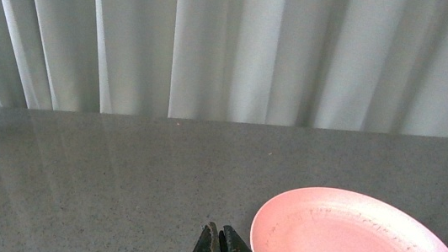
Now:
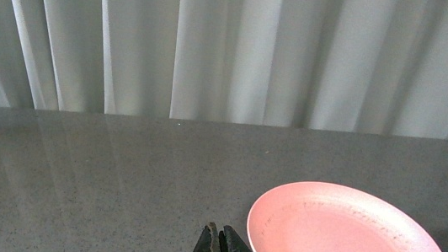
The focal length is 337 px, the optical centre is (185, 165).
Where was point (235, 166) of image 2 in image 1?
[237, 169]
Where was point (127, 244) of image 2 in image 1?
out of view
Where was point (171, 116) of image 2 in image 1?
[169, 115]
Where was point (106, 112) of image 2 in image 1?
[102, 111]
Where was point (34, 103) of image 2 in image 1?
[27, 102]
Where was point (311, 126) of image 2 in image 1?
[316, 125]
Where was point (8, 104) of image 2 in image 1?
[0, 104]
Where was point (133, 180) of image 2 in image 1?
[129, 186]
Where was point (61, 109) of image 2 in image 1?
[54, 108]
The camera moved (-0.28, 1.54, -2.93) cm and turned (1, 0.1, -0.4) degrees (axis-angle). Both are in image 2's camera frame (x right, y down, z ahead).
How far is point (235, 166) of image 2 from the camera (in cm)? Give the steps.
In image 1: (237, 169)
Lens distortion: small
With the camera's turn undone = (237, 169) rotated by (-1, -0.1, 0.4) degrees = (236, 175)
Parallax in y = 175 - 166 = 9 px, too small to triangulate
Estimated depth ≈ 58.7 cm
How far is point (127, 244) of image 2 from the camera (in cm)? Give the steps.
In image 1: out of view, so can't triangulate
Estimated depth ≈ 42.1 cm
